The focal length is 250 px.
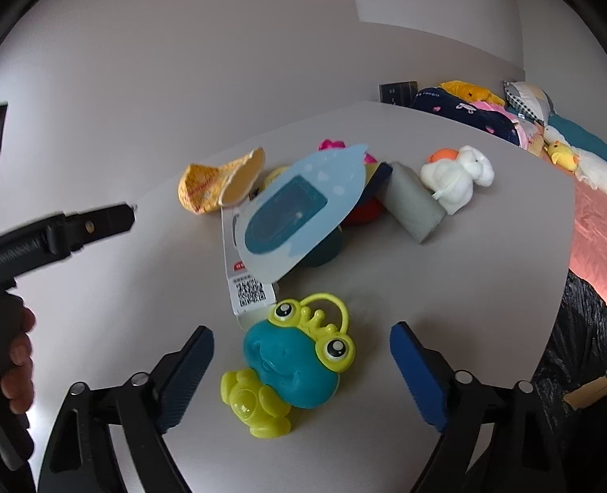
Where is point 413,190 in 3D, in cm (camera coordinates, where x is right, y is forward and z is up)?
(7.6, 15.7, 4.0)

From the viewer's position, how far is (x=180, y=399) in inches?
2.63

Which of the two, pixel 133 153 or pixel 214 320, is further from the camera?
pixel 133 153

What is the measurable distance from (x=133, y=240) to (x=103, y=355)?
158mm

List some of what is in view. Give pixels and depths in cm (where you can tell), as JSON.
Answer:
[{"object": "cup", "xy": [219, 183]}, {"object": "blue card package", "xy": [300, 212], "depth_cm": 14.4}, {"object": "black bag", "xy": [585, 332]}, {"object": "flat white box", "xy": [247, 280], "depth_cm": 14.1}, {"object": "frog toy", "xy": [292, 368], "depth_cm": 9.6}]

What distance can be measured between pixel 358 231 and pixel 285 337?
0.113 meters

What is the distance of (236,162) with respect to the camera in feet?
0.827

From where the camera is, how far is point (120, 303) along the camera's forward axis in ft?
0.604

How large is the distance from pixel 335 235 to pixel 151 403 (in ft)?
0.455

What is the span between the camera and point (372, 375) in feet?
0.372

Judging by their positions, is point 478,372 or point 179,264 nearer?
point 478,372

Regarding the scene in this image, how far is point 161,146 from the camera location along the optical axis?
337mm

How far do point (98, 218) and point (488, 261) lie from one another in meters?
0.256

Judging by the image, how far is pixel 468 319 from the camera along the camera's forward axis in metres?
0.122

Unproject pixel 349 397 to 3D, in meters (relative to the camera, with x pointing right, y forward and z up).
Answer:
(0.024, 0.108, -0.077)

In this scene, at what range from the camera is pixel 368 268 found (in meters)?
0.165

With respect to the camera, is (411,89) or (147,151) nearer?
(147,151)

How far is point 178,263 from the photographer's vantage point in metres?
0.206
